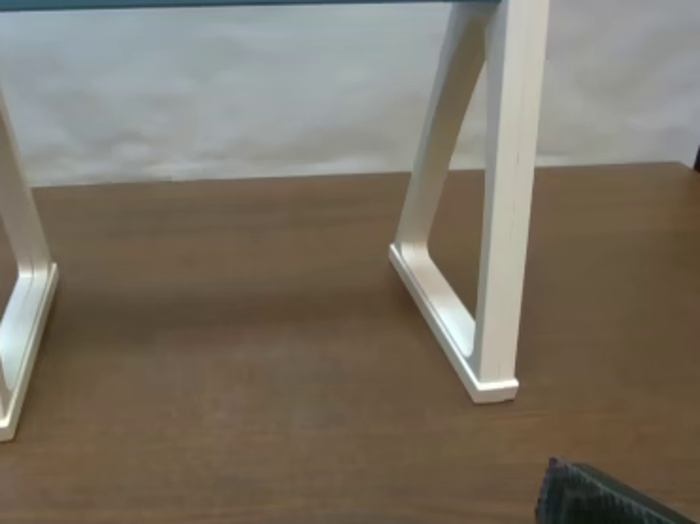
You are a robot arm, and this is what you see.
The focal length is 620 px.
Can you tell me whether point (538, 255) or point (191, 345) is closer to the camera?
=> Between point (191, 345) and point (538, 255), the nearer to the camera turns out to be point (191, 345).
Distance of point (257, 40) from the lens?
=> From where the picture was taken, point (257, 40) is about 22.6 in away.
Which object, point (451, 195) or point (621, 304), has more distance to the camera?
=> Out of point (451, 195) and point (621, 304), the one further from the camera is point (451, 195).
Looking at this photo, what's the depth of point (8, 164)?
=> Along the camera's viewing axis, point (8, 164) is 14.2 in out.
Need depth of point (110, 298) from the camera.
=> Point (110, 298) is at a depth of 16.9 in.
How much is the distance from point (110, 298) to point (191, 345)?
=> The actual distance between point (110, 298) and point (191, 345) is close to 3.4 in.
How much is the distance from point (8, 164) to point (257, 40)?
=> The actual distance between point (8, 164) and point (257, 40) is close to 11.3 in.
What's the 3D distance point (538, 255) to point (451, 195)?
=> The distance of point (538, 255) from point (451, 195) is about 4.7 in.
